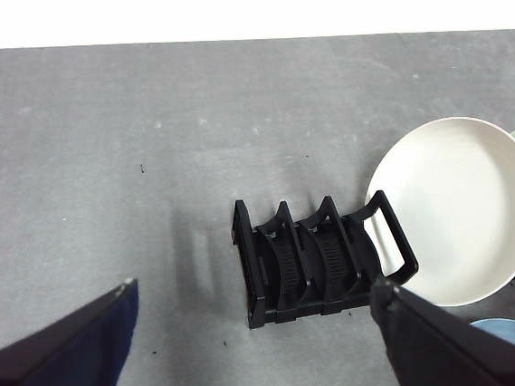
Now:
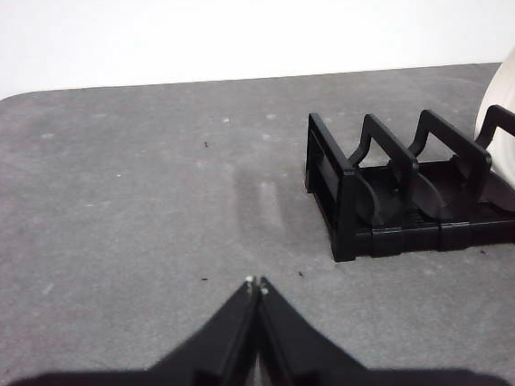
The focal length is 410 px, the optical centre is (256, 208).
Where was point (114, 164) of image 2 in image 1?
[57, 200]
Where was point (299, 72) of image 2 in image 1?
[230, 34]
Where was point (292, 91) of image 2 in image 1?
[223, 74]
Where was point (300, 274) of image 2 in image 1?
[224, 343]
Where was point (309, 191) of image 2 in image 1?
[234, 243]
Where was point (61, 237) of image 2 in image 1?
[31, 308]
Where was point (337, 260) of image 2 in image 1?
[251, 327]
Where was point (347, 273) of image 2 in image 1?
[257, 340]
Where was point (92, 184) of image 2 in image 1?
[42, 232]
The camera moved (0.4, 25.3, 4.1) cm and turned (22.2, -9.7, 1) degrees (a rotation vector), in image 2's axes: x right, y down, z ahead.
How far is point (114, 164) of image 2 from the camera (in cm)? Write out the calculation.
In image 1: (57, 200)
Lens distortion: small
Corrected for the turn = (57, 200) rotated by (-22.2, 9.7, -1) degrees = (128, 364)
Disparity in y = 364 - 164 = 200 px
Pixels from centre = 364 - 208 = 156 px
Depth = (focal length * move down - pixels from centre * move ahead) / disparity = (410 * 25.3 - 156 * 4.1) / 200 = (10373 - 639.6) / 200 = 9733.4 / 200 = 48.7 cm
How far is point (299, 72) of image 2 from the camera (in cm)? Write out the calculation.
In image 1: (230, 34)
Lens distortion: small
Corrected for the turn = (230, 34) rotated by (-22.2, 9.7, -1) degrees = (298, 202)
Disparity in y = 202 - 72 = 130 px
Pixels from centre = 202 - 208 = -6 px
Depth = (focal length * move down - pixels from centre * move ahead) / disparity = (410 * 25.3 - (-6) * 4.1) / 130 = (10373 - (-24.6)) / 130 = 10397.6 / 130 = 80.0 cm
